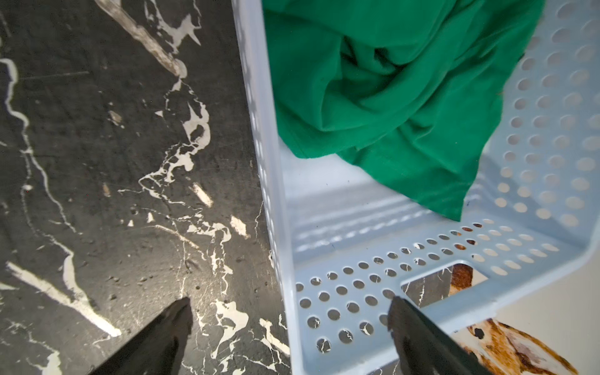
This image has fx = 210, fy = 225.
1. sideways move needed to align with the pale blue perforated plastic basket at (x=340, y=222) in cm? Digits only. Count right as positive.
4.3
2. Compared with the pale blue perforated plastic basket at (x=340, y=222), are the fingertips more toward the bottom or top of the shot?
bottom
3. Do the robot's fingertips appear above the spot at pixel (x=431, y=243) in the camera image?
no
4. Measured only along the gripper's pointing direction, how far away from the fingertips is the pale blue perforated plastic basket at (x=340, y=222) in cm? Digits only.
9.4
